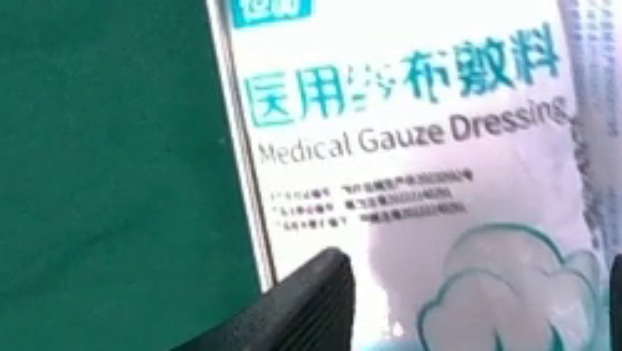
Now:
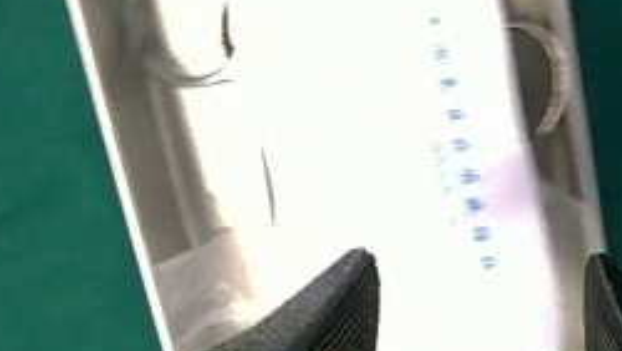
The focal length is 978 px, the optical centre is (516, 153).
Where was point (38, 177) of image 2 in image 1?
[142, 196]
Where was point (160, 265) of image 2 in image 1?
hidden
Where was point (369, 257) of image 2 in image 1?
moved
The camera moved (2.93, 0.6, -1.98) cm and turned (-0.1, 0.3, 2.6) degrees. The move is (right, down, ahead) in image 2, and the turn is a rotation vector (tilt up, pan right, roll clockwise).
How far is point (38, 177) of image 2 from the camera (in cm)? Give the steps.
Same point in image 1: (142, 196)
Lens distortion: small
Corrected for the turn = (142, 196) rotated by (0.1, -0.3, -2.6) degrees = (138, 211)
Shift in x = 138 − 38 = 100 px
Pixels from centre = 138 − 516 = -378 px
Depth = (focal length × move right − pixels from centre × move ahead) ÷ shift = (978 × 2.93 − (-378) × (-1.98)) ÷ 100 = (2865.54 − 748.44) ÷ 100 = 2117.1 ÷ 100 = 21.2 cm
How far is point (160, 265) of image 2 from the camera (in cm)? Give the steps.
Same point in image 1: hidden, so can't triangulate
Depth ≈ 19.5 cm
